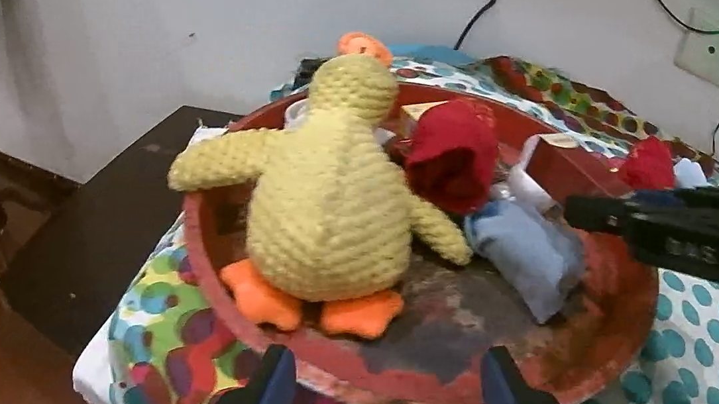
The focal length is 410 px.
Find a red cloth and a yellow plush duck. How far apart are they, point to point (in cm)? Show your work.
Red cloth: at (450, 164), depth ≈ 25.3 cm
Yellow plush duck: at (332, 218), depth ≈ 18.8 cm
Difference across the image ≈ 7.6 cm
Depth difference = 25.3 − 18.8 = 6.5 cm
Straight-line distance = √(difference across the image² + depth difference²) = √(7.6² + 6.5²) = 10.0 cm
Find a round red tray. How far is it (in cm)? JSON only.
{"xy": [417, 373], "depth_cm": 20.5}
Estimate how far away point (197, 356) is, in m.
0.19
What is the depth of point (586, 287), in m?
0.26
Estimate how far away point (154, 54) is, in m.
0.63
